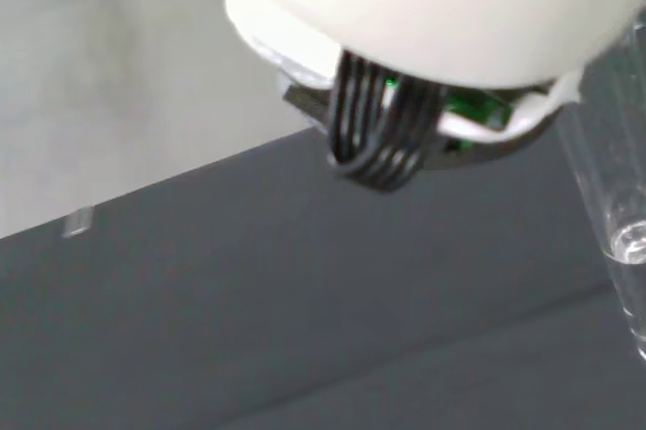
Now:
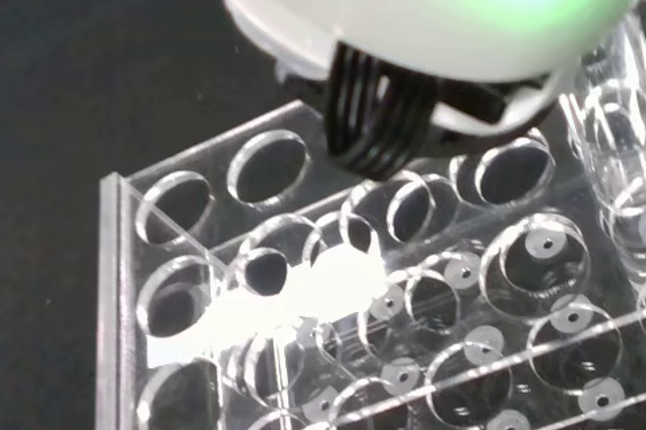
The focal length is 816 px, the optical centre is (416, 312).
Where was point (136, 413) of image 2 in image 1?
out of view
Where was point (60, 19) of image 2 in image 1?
out of view
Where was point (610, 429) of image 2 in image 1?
out of view
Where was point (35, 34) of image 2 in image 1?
out of view
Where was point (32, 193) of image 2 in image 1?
out of view
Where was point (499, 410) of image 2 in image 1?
out of view
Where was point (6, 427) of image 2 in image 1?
out of view
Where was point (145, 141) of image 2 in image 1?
out of view
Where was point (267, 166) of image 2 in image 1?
out of view
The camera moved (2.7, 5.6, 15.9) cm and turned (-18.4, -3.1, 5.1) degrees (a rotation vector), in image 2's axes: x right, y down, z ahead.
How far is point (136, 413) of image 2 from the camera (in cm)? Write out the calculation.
Match in image 1: out of view, so can't triangulate
Estimated depth ≈ 16.0 cm
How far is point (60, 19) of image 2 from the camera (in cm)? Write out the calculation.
Match in image 1: out of view, so can't triangulate
Estimated depth ≈ 37.0 cm
